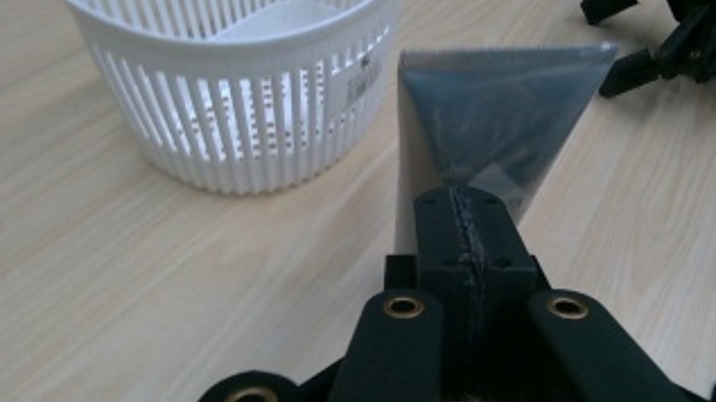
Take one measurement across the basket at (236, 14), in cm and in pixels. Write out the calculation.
True size: about 12.5 cm
Opposite edges: (95, 58), (385, 58)
Size in the image = 385 - 95 = 290 px
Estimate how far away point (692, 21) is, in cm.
31.5
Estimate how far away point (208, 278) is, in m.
0.228
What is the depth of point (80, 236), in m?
0.233
